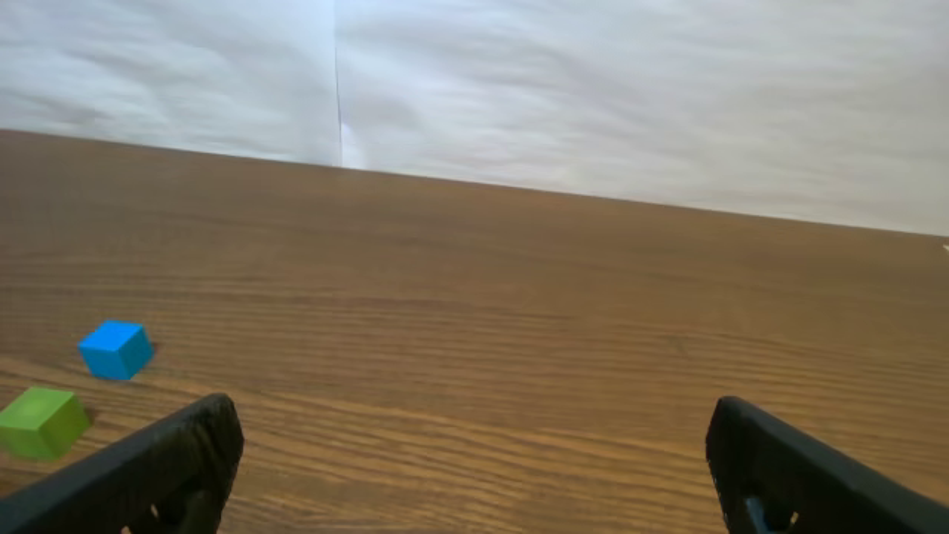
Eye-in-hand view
| shift to point the jaws at the green cube at 45,420 | 22.9 cm to the left / 11.6 cm down |
| the blue cube at 116,350 left/right of gripper | Left |
| fingertip advance needed to reach the green cube at 45,420 | 11.0 cm |
